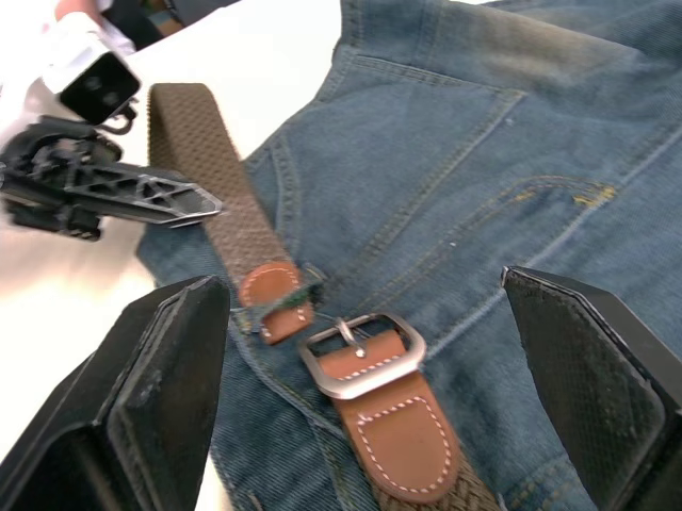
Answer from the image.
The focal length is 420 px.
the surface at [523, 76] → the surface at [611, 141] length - 7.0 centimeters.
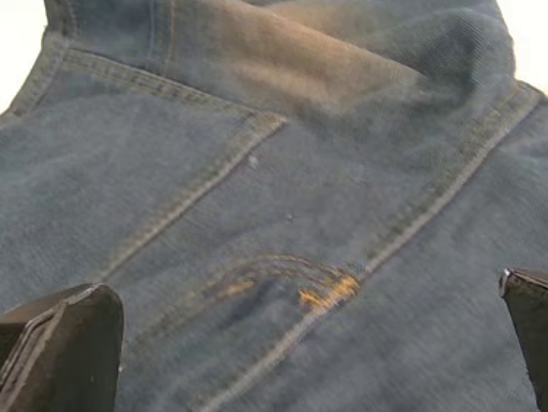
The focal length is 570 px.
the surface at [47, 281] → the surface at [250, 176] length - 8.2 centimeters.
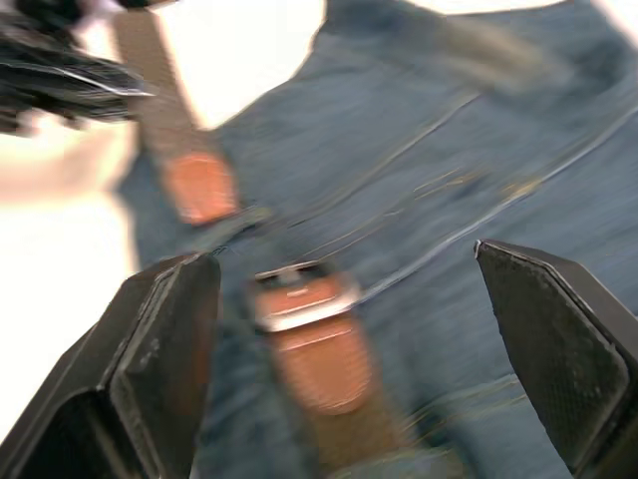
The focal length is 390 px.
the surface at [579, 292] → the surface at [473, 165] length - 15.1 centimeters.
